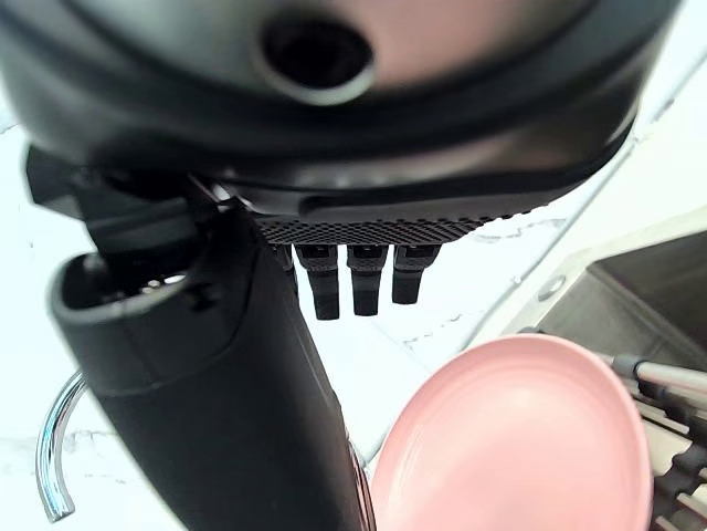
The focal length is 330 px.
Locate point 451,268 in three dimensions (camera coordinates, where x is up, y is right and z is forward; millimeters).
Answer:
(14, 147, 497)

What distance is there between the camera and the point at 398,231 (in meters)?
0.085

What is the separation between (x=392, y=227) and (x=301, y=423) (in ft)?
0.156

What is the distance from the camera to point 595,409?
0.176m

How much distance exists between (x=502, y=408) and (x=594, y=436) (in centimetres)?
6.8

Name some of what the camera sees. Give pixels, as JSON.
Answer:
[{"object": "pink plate", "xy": [520, 443]}]

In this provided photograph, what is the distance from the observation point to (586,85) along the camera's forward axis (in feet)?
0.159

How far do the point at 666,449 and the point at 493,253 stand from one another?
1.224 feet

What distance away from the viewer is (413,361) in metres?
0.506

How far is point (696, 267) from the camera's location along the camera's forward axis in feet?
0.757

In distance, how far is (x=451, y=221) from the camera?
0.076 metres

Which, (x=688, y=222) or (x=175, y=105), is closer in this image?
(x=175, y=105)

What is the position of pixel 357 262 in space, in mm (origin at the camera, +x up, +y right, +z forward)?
(7, 2, 148)

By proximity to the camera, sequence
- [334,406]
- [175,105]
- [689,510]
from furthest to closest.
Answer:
[689,510]
[334,406]
[175,105]

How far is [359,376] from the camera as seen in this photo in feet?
1.703

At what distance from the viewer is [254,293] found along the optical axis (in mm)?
56

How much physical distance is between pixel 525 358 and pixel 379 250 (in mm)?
160

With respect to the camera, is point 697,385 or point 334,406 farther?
point 697,385
